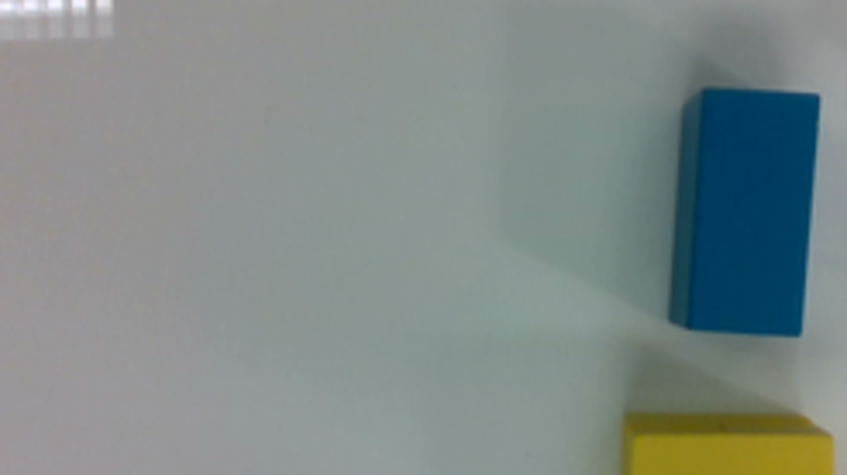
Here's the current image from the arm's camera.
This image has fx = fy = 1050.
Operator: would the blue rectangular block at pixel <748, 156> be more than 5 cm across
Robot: nope
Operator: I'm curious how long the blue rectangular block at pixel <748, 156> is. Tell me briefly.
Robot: Roughly 5.9 cm.
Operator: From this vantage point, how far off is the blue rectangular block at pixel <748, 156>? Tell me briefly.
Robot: 26.1 cm, roughly.
